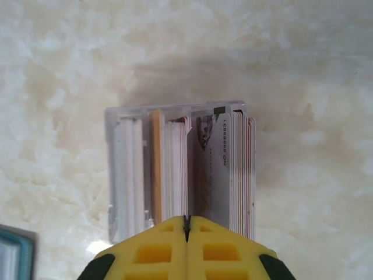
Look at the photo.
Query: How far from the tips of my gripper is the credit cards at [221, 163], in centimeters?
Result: ~4.4 cm.
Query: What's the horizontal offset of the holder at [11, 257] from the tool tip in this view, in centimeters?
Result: 18.1 cm to the left.
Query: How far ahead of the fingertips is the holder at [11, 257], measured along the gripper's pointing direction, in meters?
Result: ~0.092 m.
